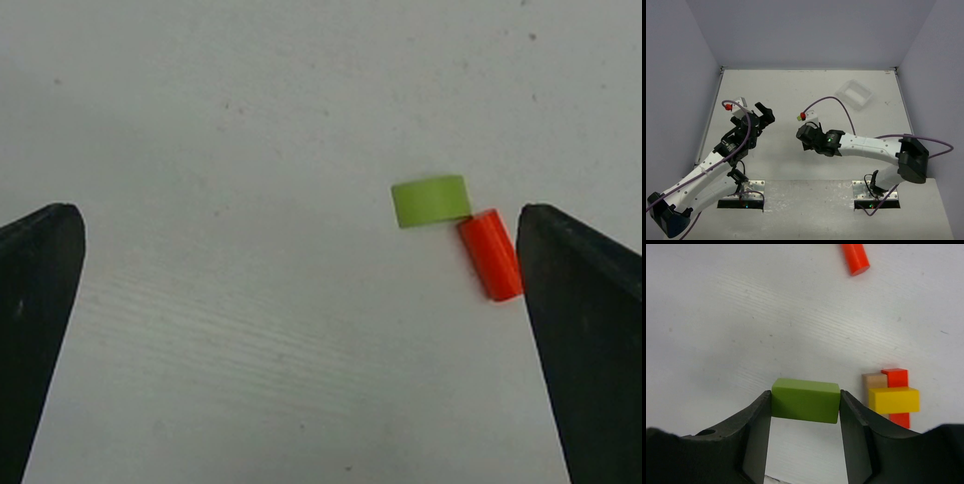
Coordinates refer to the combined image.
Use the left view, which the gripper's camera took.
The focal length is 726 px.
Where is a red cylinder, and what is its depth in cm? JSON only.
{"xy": [490, 251], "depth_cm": 42.5}
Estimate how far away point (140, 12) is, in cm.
38.0
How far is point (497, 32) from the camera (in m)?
0.499
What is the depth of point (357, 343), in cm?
38.5
